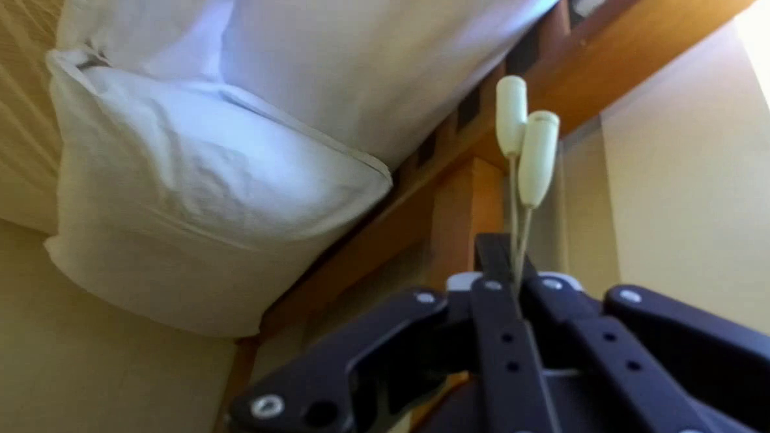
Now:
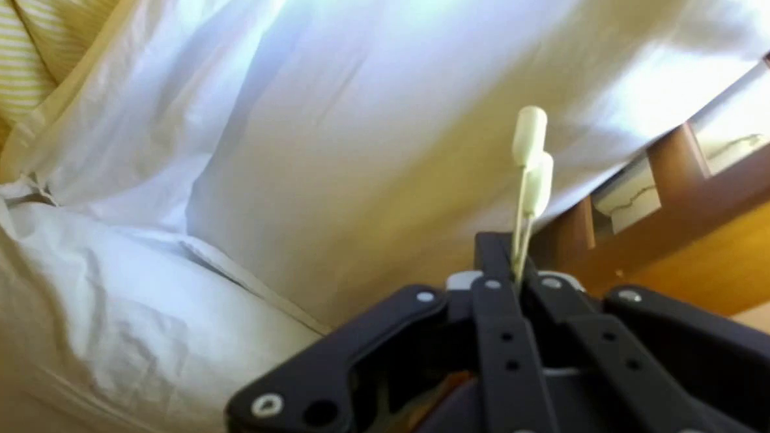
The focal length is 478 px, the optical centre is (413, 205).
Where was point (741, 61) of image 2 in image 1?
out of view
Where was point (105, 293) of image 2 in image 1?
[176, 135]
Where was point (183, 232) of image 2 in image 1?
[220, 81]
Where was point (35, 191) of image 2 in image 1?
[92, 57]
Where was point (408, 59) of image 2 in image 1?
out of view
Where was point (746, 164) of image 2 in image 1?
out of view
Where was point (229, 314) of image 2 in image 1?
[275, 145]
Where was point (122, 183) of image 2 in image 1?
[165, 40]
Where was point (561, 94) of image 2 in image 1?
out of view
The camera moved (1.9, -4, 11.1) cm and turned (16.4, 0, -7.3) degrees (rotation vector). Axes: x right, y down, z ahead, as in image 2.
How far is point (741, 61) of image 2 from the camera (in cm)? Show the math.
Match in image 1: out of view, so can't triangulate
Depth ≈ 31.8 cm
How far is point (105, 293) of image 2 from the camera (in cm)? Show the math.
Match in image 1: (176, 135)
Lens distortion: small
With the camera's turn undone = (176, 135) rotated by (-16.4, 0, 7.3) degrees = (180, 243)
Parallax in x = 180 − 105 = 75 px
Pixels from centre = 180 − 413 = -233 px
Depth = (focal length × move right − pixels from centre × move ahead) ÷ parallax = (478 × 1.9 − (-233) × 11.1) ÷ 75 = (908.2 − (-2586.3)) ÷ 75 = 3494.5 ÷ 75 = 46.6 cm
